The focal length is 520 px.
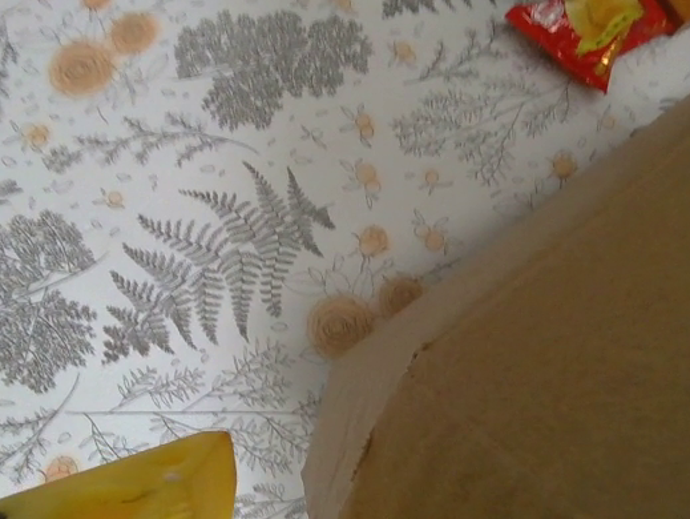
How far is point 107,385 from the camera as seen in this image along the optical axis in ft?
0.97

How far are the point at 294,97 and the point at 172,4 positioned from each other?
108 mm

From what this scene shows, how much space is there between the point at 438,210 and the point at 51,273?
23.9cm

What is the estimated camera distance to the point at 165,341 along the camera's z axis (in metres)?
0.30

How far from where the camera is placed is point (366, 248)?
323mm

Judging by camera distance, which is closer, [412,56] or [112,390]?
[112,390]

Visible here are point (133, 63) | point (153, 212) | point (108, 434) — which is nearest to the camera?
point (108, 434)

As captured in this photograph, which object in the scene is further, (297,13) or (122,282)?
(297,13)

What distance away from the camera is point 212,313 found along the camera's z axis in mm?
309

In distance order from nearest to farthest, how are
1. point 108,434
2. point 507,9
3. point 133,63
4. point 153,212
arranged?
point 108,434 → point 153,212 → point 133,63 → point 507,9

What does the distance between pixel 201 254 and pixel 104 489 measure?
25.3 centimetres

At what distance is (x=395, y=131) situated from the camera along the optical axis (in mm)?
342

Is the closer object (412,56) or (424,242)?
(424,242)

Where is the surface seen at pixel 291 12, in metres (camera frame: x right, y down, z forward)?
(-0.037, -0.170, 0.358)

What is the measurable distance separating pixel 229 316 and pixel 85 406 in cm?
9.4

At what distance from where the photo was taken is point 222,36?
351 mm

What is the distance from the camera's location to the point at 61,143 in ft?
1.08

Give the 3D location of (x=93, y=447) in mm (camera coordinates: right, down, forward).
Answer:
(-140, 105, 289)

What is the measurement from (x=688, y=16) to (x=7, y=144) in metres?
0.46

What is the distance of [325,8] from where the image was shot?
360 millimetres

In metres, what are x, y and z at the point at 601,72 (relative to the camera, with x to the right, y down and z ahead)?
(0.171, -0.124, 0.339)

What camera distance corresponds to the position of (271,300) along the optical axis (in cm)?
31.3
